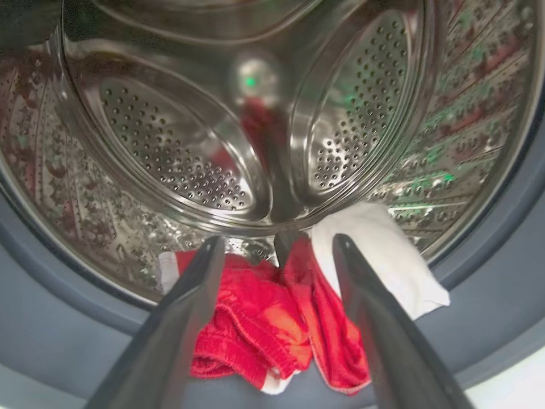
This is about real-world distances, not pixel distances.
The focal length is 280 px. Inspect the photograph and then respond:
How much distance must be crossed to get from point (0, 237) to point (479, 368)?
275mm

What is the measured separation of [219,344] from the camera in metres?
0.182

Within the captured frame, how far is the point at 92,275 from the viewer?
19.6 cm

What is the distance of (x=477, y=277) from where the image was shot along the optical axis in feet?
0.571

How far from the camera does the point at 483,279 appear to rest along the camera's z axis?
0.558ft

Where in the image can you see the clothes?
(277,324)

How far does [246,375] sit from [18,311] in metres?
0.133

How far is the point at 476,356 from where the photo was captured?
0.527ft

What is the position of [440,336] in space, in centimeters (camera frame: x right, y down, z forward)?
(11.2, 8.8, 18.0)

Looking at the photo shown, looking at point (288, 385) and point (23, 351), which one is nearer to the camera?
point (23, 351)

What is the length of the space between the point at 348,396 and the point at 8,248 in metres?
0.223

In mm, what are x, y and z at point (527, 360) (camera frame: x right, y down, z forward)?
(143, 88, 146)

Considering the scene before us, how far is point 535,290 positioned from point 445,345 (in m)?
0.064

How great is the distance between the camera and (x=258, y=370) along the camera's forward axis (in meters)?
0.185

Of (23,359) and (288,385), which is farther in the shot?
(288,385)

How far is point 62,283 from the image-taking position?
0.558 ft

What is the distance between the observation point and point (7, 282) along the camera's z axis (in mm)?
134
